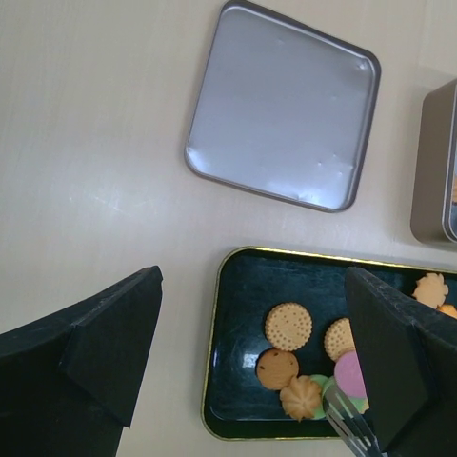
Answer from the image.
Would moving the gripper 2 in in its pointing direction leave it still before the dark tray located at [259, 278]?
Yes.

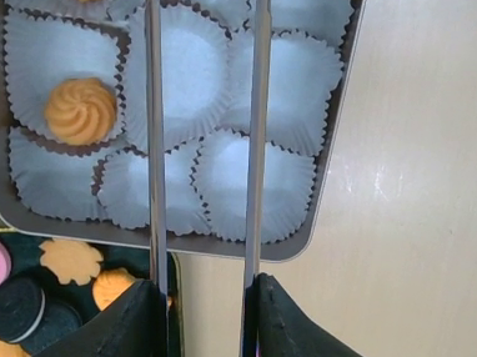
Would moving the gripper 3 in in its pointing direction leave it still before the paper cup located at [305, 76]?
Yes.

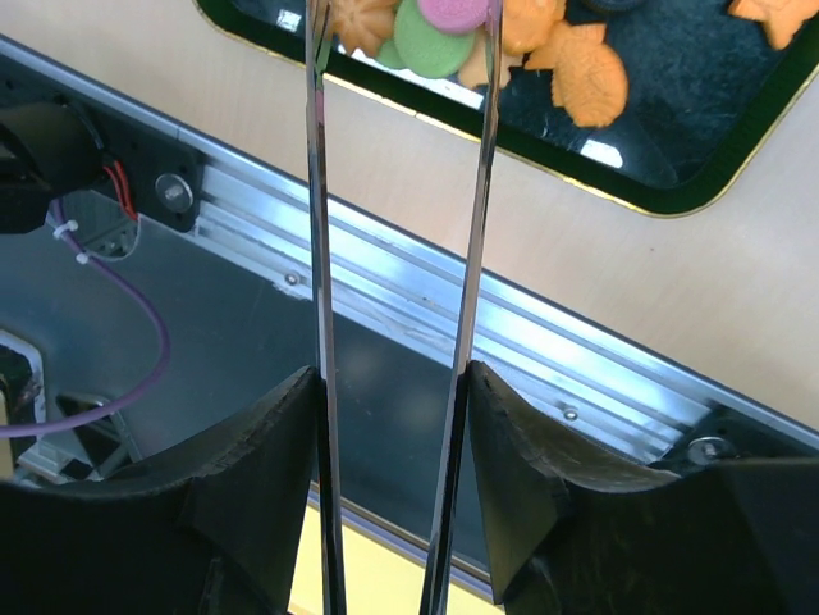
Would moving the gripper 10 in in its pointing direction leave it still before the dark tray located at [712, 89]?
No.

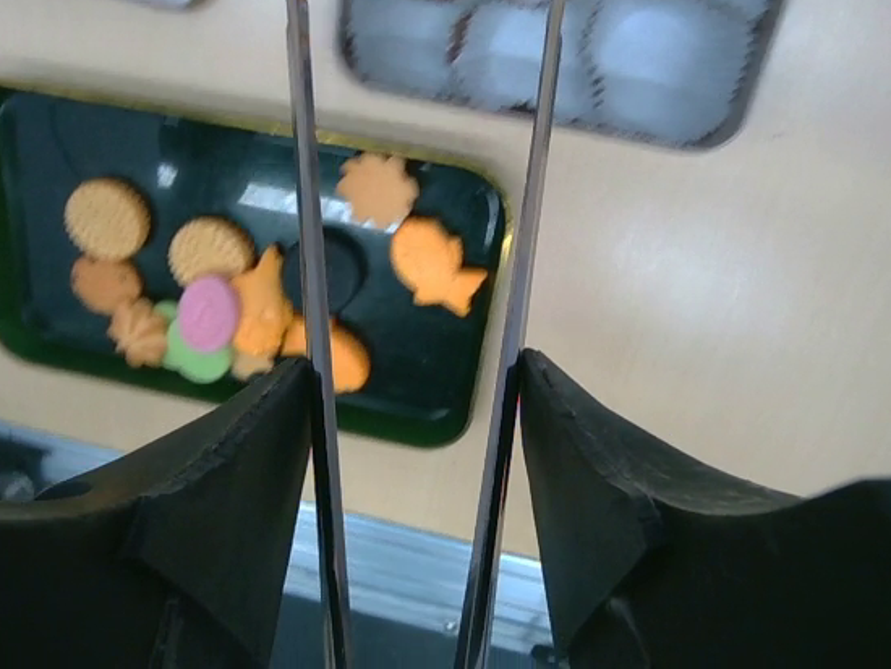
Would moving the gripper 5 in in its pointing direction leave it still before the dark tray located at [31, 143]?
Yes.

